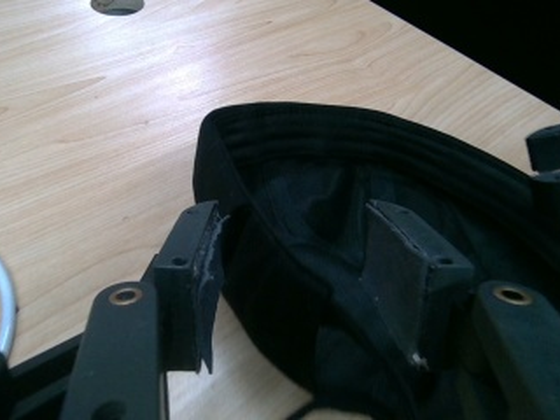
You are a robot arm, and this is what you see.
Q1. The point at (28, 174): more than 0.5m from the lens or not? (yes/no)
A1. no

